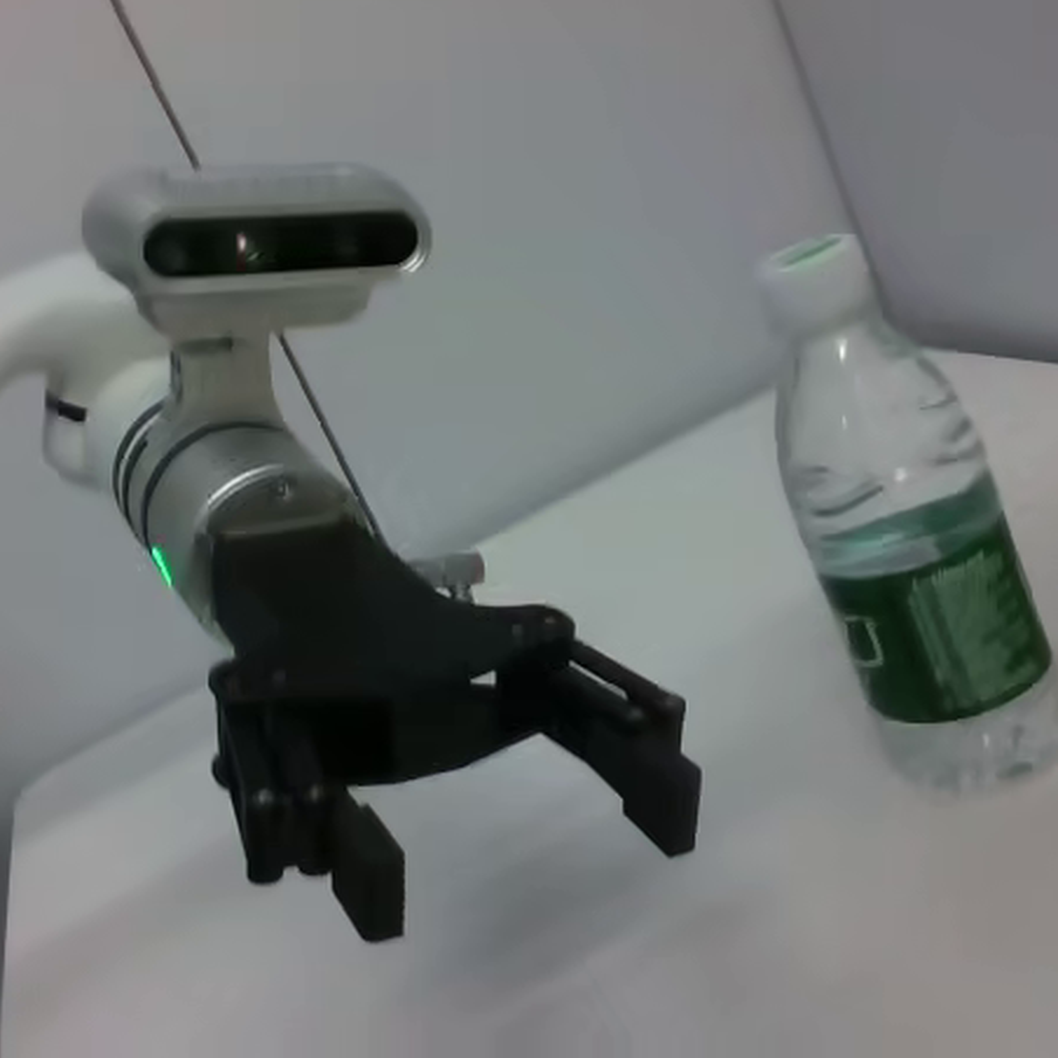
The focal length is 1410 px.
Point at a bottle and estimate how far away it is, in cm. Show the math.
Position in the image: (892, 497)
Edge pixels: (808, 241), (989, 785)
Size in the image = sqrt((989 - 808)^2 + (785 - 241)^2) = 573 px
Actual size: about 17.7 cm
Depth = focal length * actual size / size in the image = 1410 * 17.7 / 573 = 43.6 cm
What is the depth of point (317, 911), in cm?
55.8
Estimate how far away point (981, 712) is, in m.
0.427
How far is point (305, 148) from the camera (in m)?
0.824
